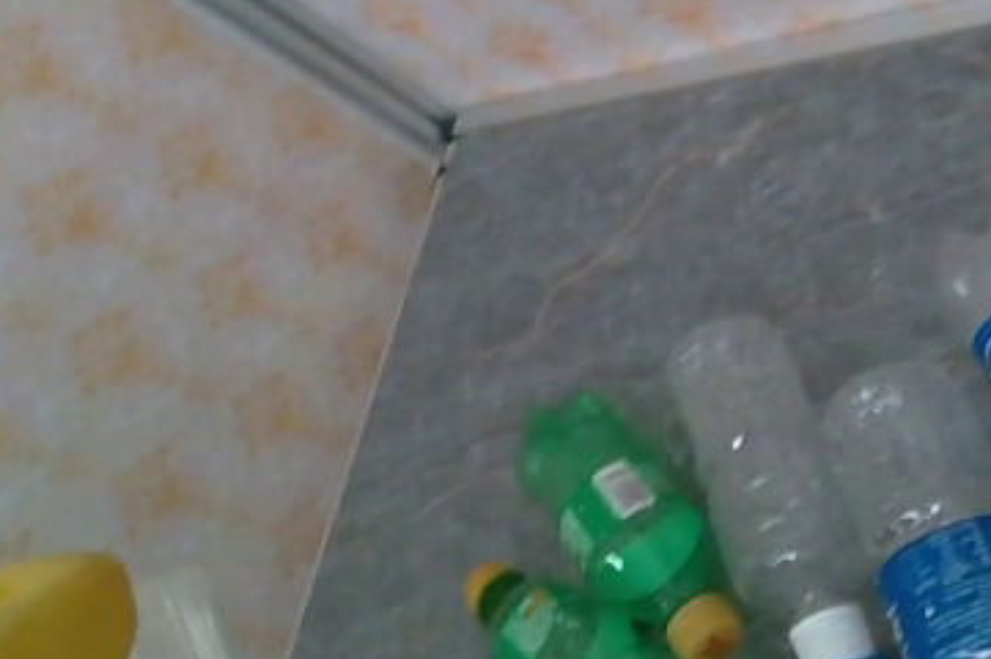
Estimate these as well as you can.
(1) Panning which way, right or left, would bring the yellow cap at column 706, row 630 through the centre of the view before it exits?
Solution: right
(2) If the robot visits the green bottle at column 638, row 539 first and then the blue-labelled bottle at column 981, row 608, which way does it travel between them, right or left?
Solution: right
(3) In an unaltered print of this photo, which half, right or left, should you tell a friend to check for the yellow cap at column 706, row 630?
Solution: right
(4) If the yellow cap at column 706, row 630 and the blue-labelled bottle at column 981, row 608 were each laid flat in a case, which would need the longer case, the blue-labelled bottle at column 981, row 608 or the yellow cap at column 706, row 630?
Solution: the blue-labelled bottle
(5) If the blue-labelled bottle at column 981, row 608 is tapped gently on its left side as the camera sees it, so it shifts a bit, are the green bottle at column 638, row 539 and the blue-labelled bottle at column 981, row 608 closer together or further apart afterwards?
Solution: further apart
